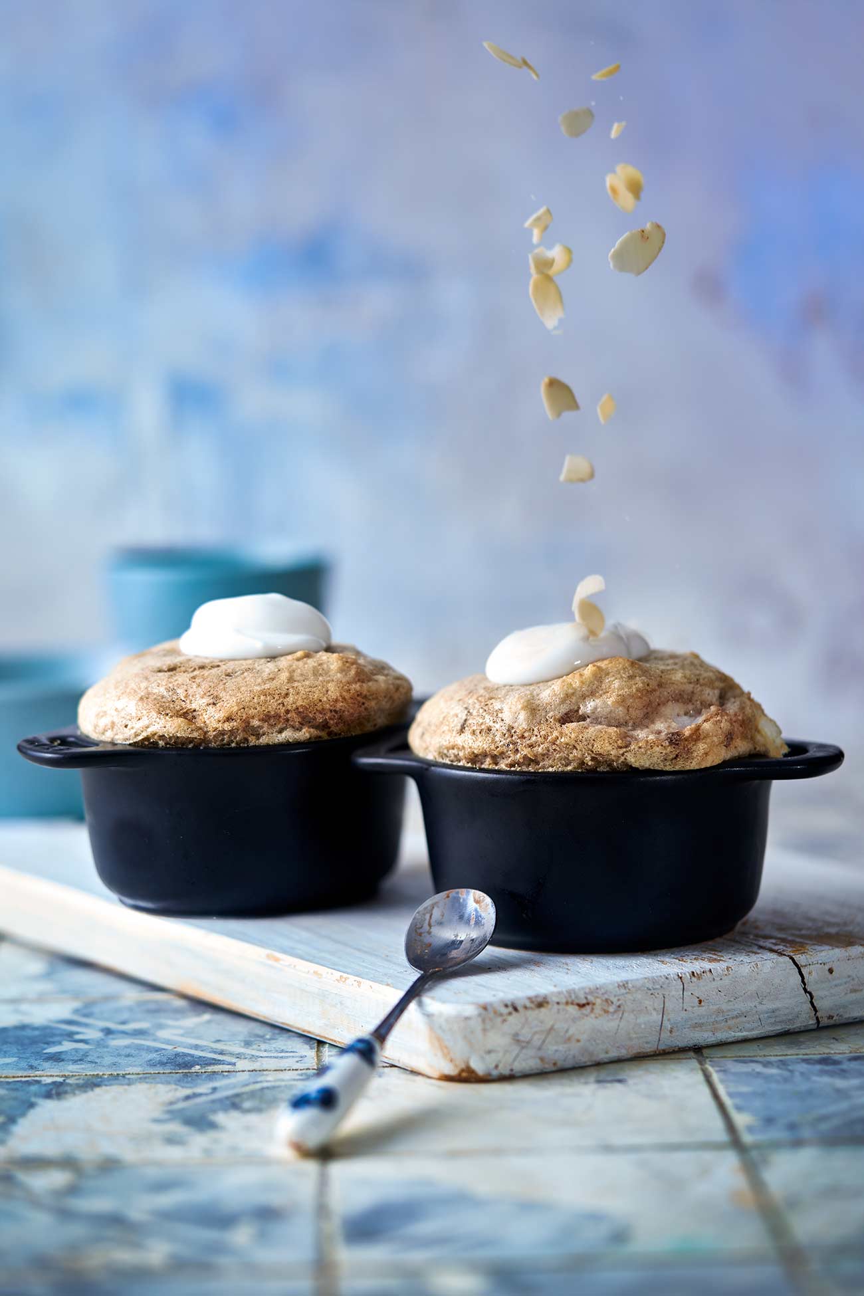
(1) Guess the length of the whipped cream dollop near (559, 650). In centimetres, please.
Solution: 4.4 centimetres.
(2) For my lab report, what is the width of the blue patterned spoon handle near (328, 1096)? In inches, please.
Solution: 0.4 inches.
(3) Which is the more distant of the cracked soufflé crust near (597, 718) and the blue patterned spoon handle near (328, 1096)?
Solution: The cracked soufflé crust.
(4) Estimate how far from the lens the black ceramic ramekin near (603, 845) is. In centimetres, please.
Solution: 60.3 centimetres.
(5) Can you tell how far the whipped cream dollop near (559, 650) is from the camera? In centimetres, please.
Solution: 62.9 centimetres.
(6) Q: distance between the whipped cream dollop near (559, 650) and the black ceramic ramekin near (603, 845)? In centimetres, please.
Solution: 5.8 centimetres.
